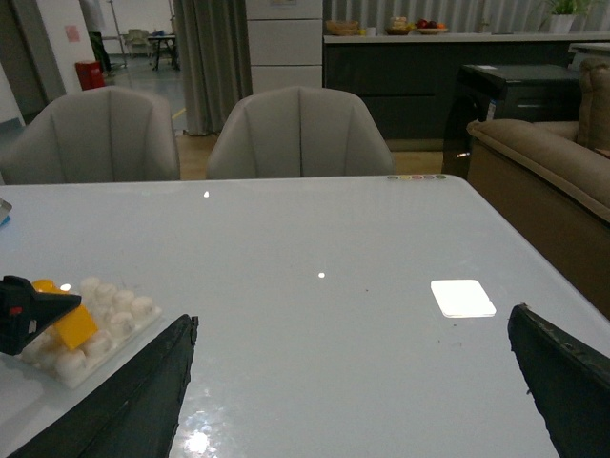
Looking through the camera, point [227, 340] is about 18.0 in away.
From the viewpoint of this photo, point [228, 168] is 36.5 in away.
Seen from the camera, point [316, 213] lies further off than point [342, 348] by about 12.5 in.
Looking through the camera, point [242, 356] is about 17.1 in away.
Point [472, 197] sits 31.9 in from the camera.
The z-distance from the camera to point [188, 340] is 3.8 in.
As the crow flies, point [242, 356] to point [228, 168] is 23.1 in.
